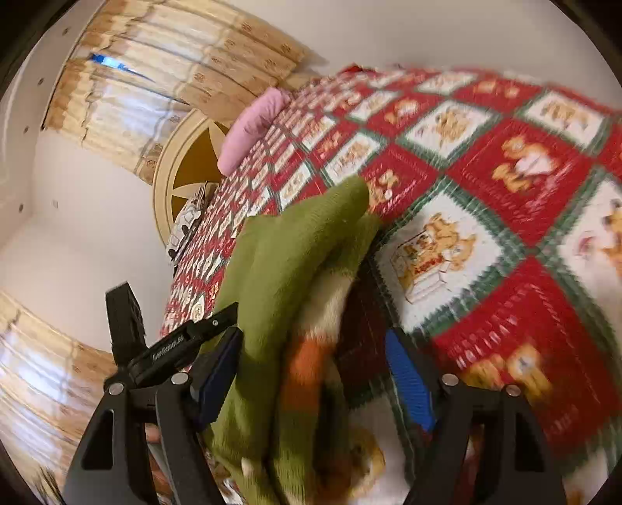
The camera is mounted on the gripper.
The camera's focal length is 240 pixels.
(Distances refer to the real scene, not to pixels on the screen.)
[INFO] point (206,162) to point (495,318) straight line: 6 ft.
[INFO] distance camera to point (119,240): 6 ft.
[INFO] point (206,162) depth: 5 ft.
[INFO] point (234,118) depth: 4 ft.
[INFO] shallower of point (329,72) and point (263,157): Point (263,157).
